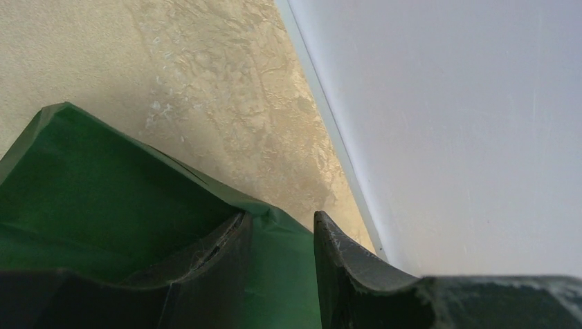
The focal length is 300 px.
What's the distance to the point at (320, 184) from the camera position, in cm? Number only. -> 29.1
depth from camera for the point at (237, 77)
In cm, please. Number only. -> 21.8
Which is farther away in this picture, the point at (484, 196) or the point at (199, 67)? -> point at (484, 196)
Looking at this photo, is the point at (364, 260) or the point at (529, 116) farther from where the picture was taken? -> point at (529, 116)
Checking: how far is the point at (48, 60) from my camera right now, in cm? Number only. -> 14.9
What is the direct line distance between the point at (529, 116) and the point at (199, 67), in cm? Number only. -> 21.4
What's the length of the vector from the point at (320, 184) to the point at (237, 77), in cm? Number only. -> 13.0
